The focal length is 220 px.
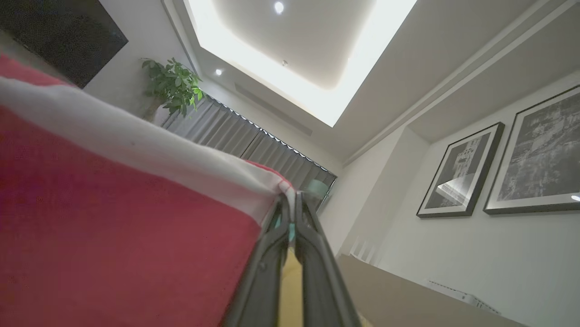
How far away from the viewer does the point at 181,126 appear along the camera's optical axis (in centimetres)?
372.2

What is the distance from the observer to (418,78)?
5.842 ft

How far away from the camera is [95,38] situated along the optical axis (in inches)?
78.87

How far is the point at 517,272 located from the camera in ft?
2.495

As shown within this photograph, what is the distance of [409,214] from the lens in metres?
1.640

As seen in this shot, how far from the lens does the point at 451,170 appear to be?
4.664 feet

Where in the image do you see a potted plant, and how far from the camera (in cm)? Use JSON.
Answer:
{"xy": [172, 86], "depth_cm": 283.7}

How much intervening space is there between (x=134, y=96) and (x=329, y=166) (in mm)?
3007

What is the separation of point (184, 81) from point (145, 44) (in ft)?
1.855

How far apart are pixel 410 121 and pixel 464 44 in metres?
0.650

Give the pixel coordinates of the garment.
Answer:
[113,218]

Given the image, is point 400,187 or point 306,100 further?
point 306,100

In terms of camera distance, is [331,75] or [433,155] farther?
[331,75]

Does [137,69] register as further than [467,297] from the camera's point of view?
Yes

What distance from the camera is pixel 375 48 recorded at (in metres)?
1.835

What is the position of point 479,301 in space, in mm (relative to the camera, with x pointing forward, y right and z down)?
(659, 579, 367)

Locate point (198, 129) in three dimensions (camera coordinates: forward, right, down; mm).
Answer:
(3749, -1543, -889)

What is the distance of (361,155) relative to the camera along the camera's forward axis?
3108 millimetres

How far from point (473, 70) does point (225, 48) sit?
9.185ft
